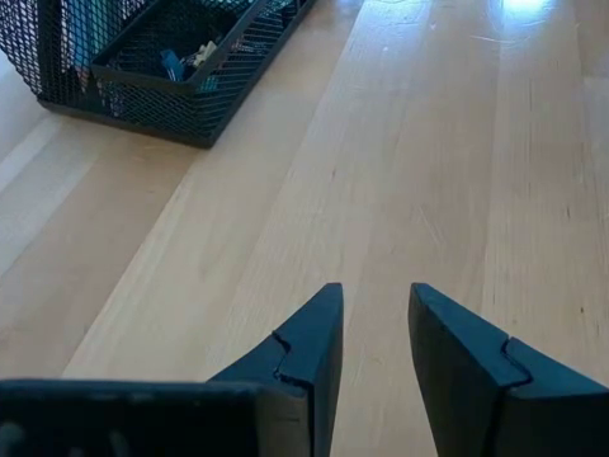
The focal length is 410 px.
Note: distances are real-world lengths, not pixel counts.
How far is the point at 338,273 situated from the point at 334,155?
0.066 m

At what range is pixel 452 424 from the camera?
0.243ft

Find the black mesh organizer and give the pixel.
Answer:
[163, 57]

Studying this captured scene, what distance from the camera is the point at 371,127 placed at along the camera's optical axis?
21.1 centimetres

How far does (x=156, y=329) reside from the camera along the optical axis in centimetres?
15.5

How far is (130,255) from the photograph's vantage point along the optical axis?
175 millimetres

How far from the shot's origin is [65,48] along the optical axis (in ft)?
0.681

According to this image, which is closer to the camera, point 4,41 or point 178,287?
point 178,287

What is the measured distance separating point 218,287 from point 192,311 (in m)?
0.013

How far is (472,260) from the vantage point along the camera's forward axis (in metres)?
0.162

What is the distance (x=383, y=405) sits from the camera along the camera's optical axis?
13.3cm

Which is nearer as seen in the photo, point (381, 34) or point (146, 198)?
point (146, 198)

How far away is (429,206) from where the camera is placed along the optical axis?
0.179 metres

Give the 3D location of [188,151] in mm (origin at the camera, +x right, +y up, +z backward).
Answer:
(-57, 38, -209)

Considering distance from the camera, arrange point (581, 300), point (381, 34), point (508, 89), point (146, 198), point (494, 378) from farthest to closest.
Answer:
1. point (381, 34)
2. point (508, 89)
3. point (146, 198)
4. point (581, 300)
5. point (494, 378)

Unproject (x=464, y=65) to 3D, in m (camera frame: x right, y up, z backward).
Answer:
(0.095, 0.097, -0.237)

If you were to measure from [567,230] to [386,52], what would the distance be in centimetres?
15.0

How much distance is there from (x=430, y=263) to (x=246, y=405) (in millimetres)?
140
